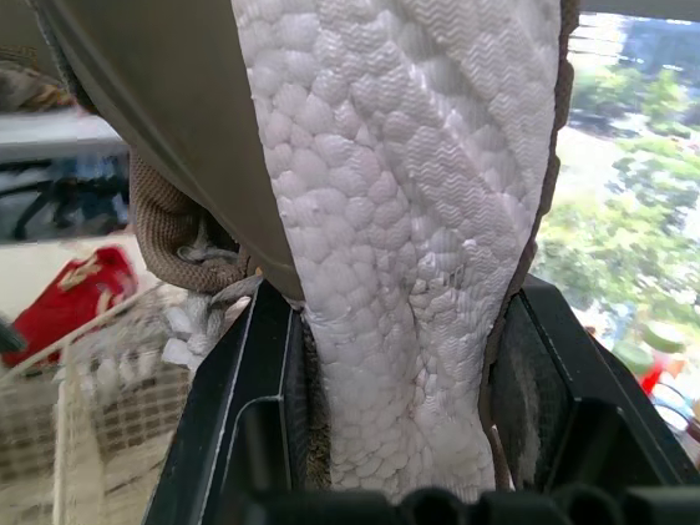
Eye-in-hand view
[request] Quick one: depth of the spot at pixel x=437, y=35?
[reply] 2.2 inches
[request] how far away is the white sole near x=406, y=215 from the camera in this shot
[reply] 2.5 inches
